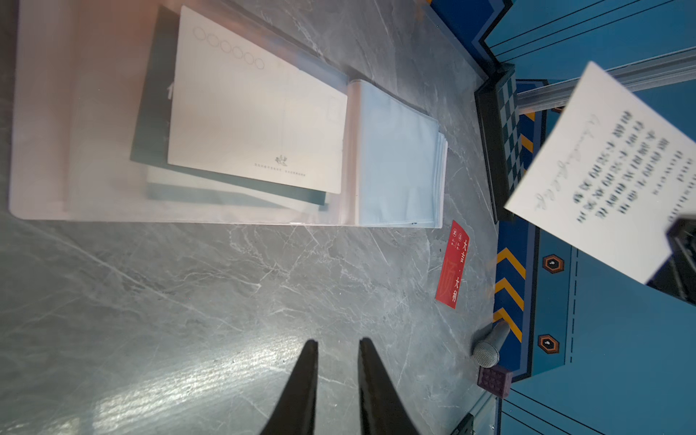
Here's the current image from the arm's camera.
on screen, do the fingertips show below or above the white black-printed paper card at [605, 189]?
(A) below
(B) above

A

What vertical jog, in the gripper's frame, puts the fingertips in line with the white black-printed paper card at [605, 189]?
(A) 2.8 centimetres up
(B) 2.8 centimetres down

A

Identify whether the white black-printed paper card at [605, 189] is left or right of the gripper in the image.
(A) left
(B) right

B

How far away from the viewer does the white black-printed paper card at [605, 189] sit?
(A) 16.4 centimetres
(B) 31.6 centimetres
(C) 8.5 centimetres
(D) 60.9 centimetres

A

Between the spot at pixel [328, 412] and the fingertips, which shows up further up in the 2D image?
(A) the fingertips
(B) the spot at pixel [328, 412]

A

